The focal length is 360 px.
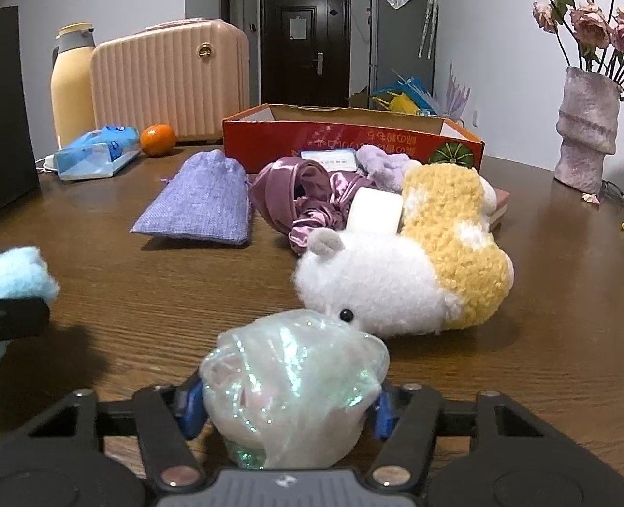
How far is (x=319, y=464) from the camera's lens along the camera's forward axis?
0.090 metres

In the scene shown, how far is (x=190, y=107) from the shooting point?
0.591m

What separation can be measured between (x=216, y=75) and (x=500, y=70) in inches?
57.79

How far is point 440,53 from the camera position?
97.19 inches

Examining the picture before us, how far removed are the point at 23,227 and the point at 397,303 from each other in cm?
41.6

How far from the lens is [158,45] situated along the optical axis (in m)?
0.530

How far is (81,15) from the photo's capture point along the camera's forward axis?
7.134 ft

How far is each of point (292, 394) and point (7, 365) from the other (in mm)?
188

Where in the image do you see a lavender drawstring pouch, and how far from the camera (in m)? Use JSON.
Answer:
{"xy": [200, 203], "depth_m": 0.290}

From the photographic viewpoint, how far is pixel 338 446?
0.094 meters

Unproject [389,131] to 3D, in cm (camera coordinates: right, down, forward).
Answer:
(9.3, -14.6, 40.5)

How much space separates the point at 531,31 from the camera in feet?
3.333

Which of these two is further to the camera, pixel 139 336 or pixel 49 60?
pixel 49 60

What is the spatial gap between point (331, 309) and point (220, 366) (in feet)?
0.265

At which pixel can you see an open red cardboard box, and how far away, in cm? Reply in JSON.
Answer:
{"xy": [335, 136], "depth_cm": 41.8}

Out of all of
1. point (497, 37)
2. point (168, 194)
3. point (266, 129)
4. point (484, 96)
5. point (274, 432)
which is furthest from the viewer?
point (484, 96)

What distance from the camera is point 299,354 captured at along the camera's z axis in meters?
0.101

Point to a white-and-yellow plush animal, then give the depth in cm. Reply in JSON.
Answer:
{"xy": [408, 276], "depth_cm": 17.1}

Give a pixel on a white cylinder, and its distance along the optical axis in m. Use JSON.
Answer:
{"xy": [376, 210], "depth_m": 0.215}

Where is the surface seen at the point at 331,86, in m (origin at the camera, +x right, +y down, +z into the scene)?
(0.286, -2.259, 4.488)

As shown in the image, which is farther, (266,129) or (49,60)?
(49,60)

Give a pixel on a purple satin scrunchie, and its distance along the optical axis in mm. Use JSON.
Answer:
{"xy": [301, 198], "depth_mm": 244}
